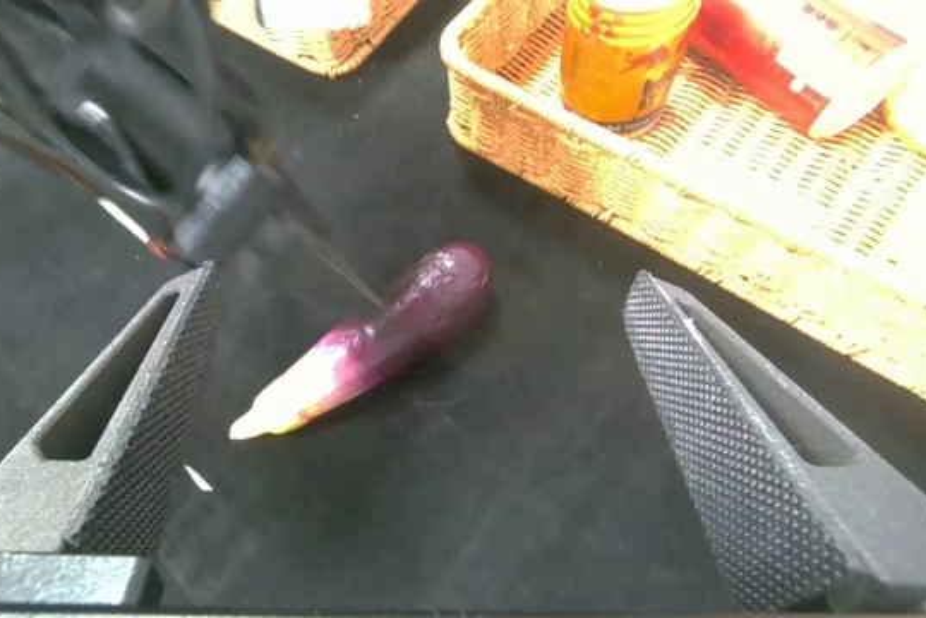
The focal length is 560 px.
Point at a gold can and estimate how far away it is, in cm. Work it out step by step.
Pixel: (623, 50)
Opposite edges: (561, 66), (678, 66)
Size in the image = 678 - 561 = 117 px
Real size ~ 6.2 cm
Distance from the camera = focal length * real size / size in the image = 560 * 6.2 / 117 = 29.7 cm
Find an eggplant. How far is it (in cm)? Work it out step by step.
Pixel: (360, 352)
Opposite edges: (265, 434), (487, 258)
Size in the image = sqrt((487 - 265)**2 + (434 - 258)**2) = 283 px
Real size ~ 15.5 cm
Distance from the camera = focal length * real size / size in the image = 560 * 15.5 / 283 = 30.7 cm
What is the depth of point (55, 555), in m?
0.068
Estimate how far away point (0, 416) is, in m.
0.351
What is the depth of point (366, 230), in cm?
35.9
